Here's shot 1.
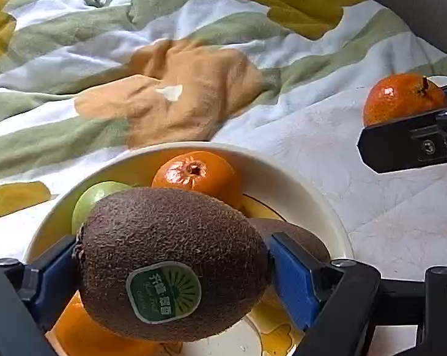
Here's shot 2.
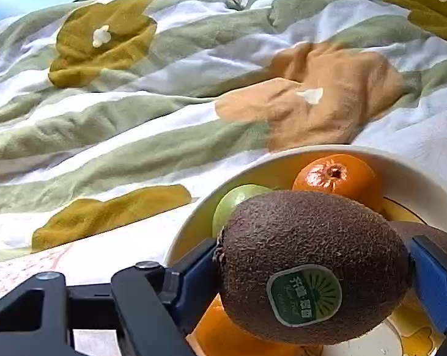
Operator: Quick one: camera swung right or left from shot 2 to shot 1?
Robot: Right.
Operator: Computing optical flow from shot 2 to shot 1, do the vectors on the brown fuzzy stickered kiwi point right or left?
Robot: Left.
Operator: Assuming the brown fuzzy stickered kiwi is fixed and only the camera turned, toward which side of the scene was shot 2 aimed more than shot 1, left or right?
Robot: Left.
